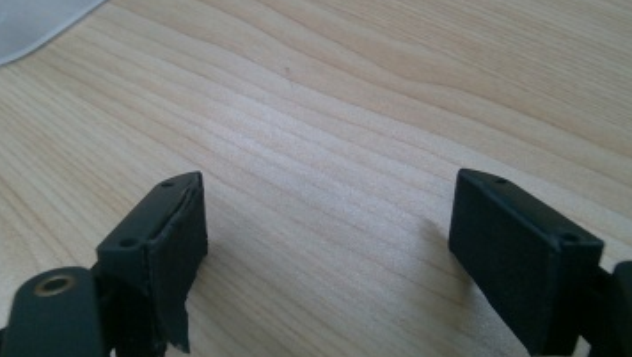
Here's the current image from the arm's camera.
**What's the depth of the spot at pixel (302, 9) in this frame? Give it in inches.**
The range from the camera to the spot at pixel (302, 9) is 6.1 inches.

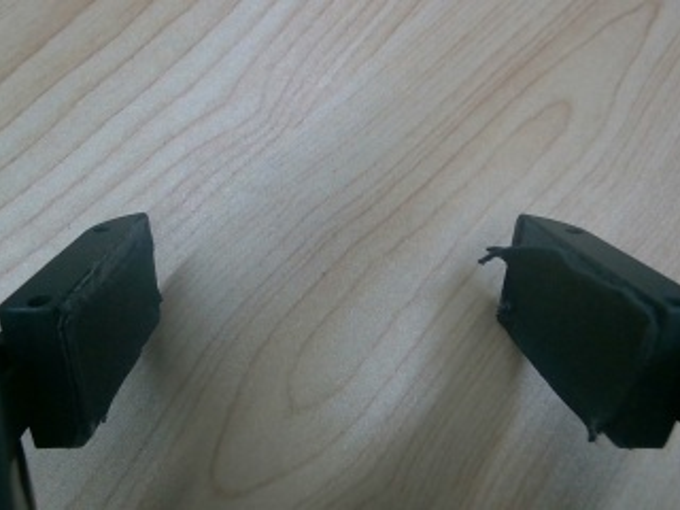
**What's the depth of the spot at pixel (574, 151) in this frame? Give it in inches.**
The range from the camera to the spot at pixel (574, 151) is 4.8 inches.

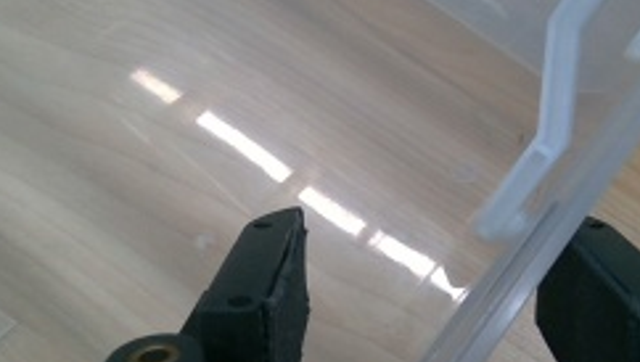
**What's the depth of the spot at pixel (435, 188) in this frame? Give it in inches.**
The range from the camera to the spot at pixel (435, 188) is 7.8 inches.

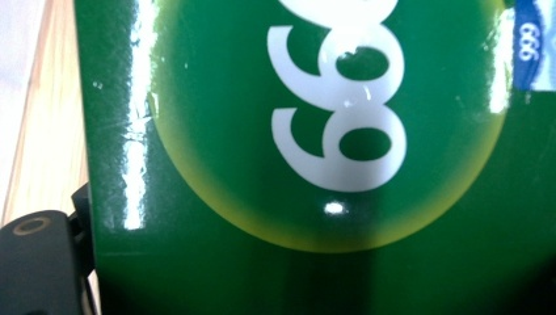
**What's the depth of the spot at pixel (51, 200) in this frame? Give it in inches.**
The range from the camera to the spot at pixel (51, 200) is 4.5 inches.

